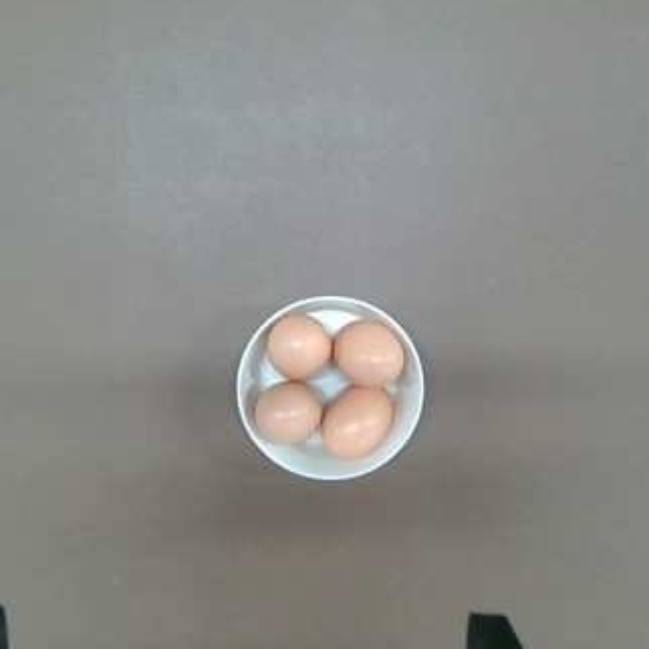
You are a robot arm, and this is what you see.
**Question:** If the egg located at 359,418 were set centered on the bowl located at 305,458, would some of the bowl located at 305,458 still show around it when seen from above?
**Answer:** yes

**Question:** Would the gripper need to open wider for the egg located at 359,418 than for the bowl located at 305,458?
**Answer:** no

